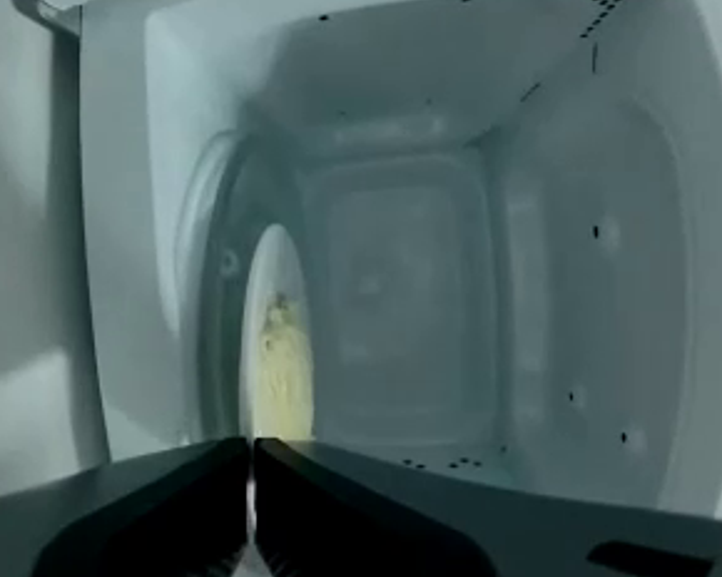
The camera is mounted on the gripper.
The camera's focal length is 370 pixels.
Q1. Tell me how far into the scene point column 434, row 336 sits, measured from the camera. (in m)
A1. 0.355 m

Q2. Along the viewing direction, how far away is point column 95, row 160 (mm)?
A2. 93 mm

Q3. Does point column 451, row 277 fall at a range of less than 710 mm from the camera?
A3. yes

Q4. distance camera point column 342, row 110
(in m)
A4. 0.254 m

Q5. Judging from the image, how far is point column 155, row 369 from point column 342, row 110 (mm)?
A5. 223 mm

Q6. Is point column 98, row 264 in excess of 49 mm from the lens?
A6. yes

